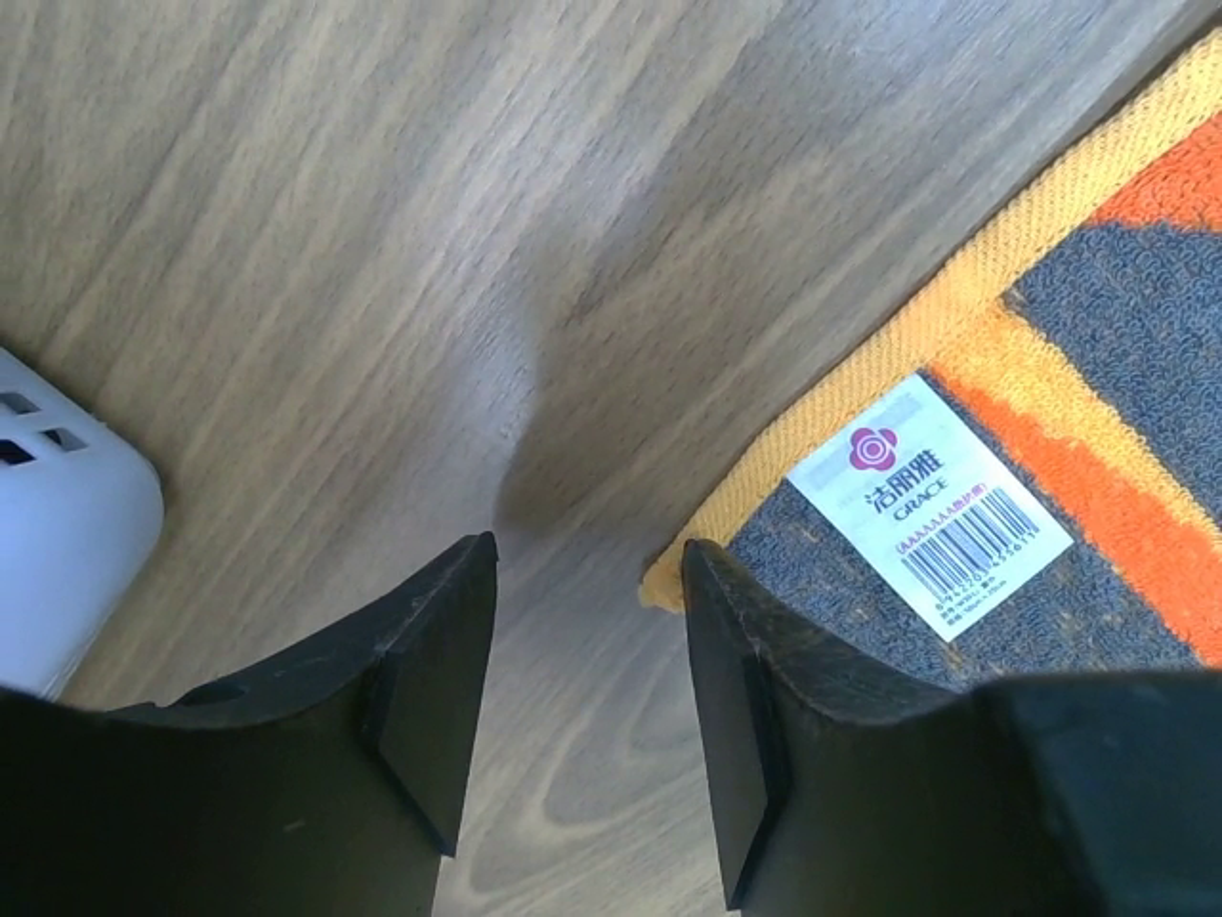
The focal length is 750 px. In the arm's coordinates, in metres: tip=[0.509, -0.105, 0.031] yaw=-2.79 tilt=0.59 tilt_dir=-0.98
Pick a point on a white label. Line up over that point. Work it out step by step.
White label: pixel (940, 516)
Spot straight below the gripper: (595, 534)
Offset right in the image ≈ 0.069 m
Offset up in the image ≈ 0.008 m
Image right, in the arm's axes = (cos(yaw), sin(yaw)) = (cos(-2.79), sin(-2.79)) = (-0.939, -0.344)
Image up, in the arm's axes = (-sin(yaw), cos(yaw)) = (0.344, -0.939)
Move = offset right × image right + offset up × image up = 0.069 × (-0.939, -0.344) + 0.008 × (0.344, -0.939) = (-0.062, -0.031) m
New position = tip + move = (0.509, -0.105) + (-0.062, -0.031) = (0.447, -0.136) m
Distance to move = √((-0.062)² + (-0.031)²) = 0.069 m
Lined up to begin with (within 0.02 m)? 0.069 ≥ 0.02, so no
